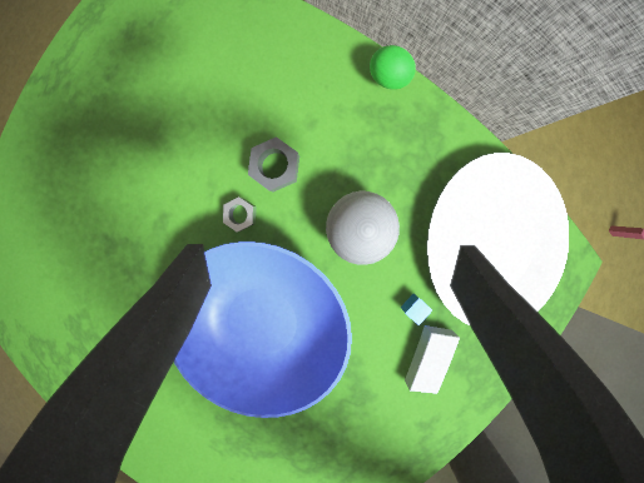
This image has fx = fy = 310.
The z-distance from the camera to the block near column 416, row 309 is 26 centimetres.
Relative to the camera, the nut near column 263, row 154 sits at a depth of 25 centimetres.
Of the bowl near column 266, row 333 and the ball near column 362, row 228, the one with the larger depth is the bowl.
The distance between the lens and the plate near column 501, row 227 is 26 centimetres.
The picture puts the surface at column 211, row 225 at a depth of 27 centimetres.
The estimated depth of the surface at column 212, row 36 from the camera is 25 centimetres.
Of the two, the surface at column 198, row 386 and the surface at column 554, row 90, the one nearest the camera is the surface at column 198, row 386.
